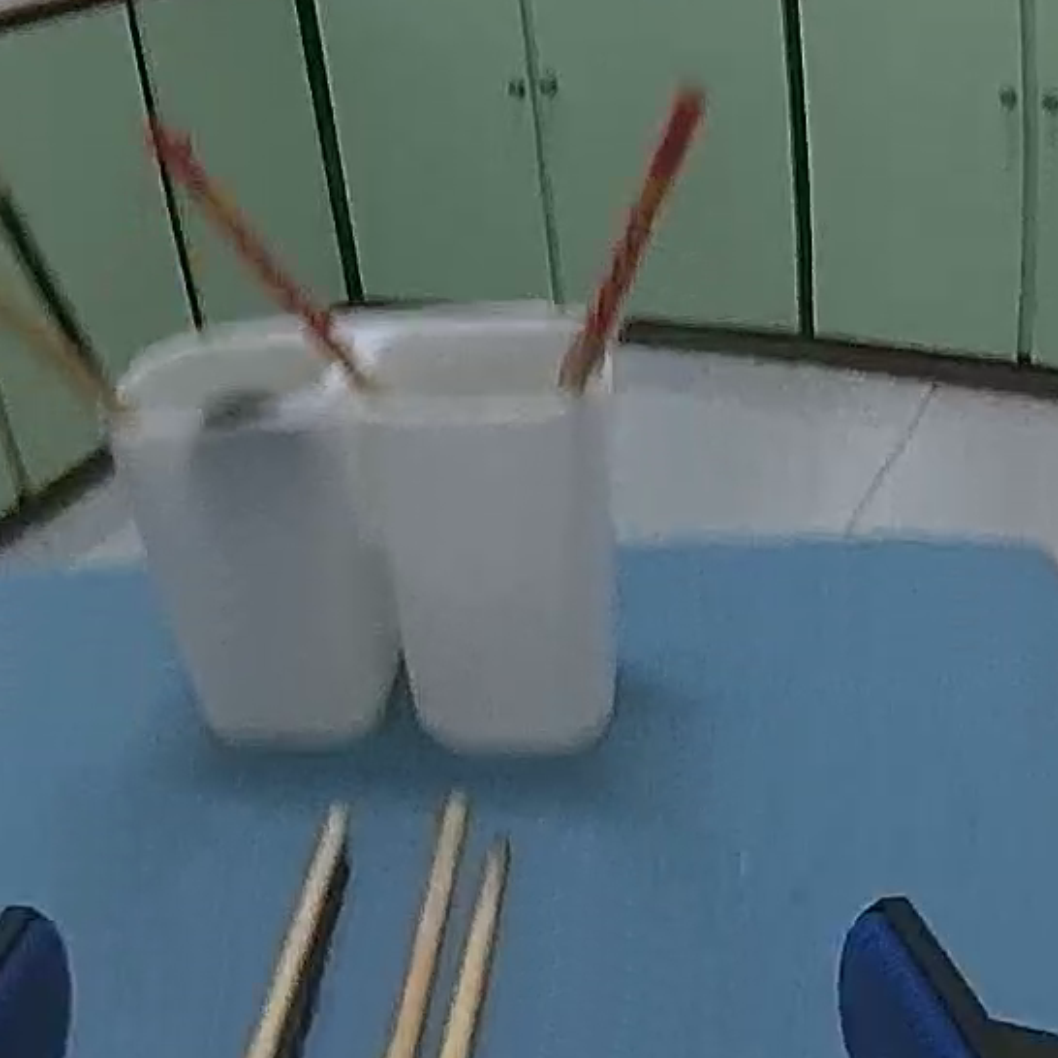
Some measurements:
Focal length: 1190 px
line length the white holder cup at (254, 524) to the red-and-tan chopstick at (642, 225):
14.4 centimetres
the white holder cup at (254, 524) maximum length:
14.0 centimetres
camera range to the red-and-tan chopstick at (642, 225):
26.6 centimetres
the white holder cup at (254, 524) camera range:
34.4 centimetres
